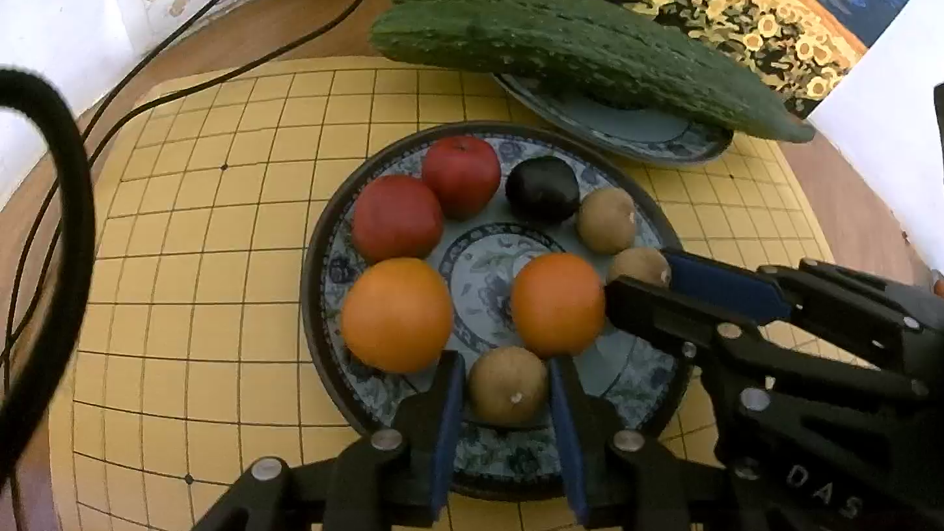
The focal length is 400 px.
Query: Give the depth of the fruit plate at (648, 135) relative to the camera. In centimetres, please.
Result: 21cm
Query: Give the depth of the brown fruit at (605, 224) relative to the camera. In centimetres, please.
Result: 15cm
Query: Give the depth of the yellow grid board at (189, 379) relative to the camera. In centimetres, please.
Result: 11cm
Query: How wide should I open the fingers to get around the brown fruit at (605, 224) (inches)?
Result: 1in
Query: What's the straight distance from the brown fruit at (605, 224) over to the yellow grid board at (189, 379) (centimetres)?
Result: 17cm
